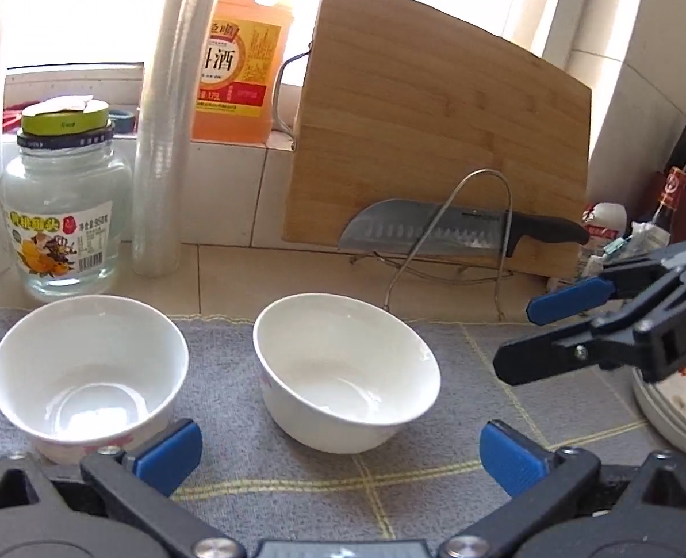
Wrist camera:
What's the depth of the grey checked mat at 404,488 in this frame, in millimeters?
224
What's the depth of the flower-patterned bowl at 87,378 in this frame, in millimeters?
224
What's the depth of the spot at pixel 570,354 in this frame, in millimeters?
141
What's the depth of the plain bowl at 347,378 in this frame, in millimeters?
283
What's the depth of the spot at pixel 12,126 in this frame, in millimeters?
319
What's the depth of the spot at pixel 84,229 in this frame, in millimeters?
272
